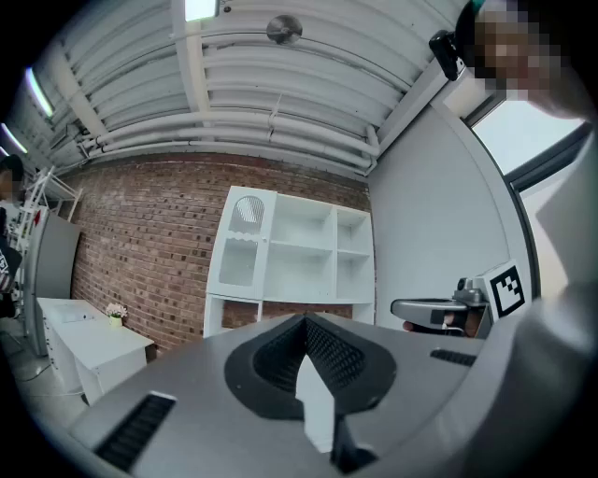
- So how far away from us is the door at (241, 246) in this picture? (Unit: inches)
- 28.6 in from the camera.
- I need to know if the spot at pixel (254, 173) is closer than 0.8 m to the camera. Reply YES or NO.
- NO
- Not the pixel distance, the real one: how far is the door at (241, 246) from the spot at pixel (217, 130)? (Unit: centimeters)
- Around 108.7 cm.
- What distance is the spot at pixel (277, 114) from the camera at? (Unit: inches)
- The depth is 44.3 in.
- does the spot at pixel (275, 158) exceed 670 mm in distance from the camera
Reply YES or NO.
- YES
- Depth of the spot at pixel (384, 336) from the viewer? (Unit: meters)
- About 0.060 m.
